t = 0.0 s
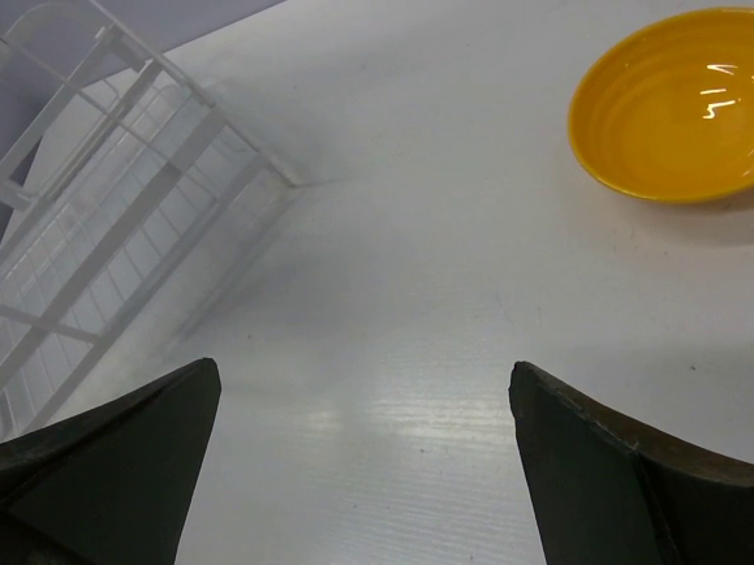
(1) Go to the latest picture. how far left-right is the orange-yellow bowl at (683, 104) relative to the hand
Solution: 19 cm right
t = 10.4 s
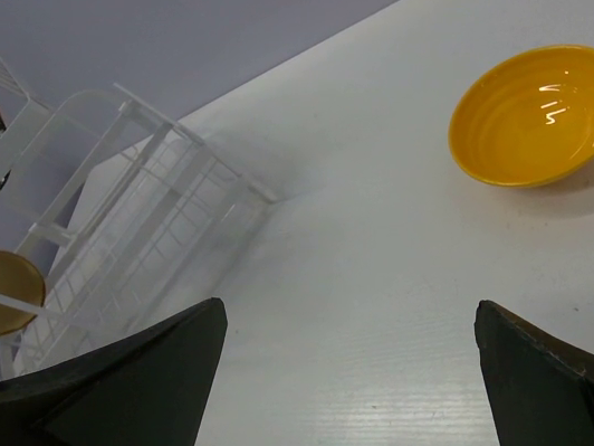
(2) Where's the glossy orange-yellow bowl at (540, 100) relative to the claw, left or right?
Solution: Right
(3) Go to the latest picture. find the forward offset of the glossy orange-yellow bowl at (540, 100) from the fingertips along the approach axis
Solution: About 25 cm
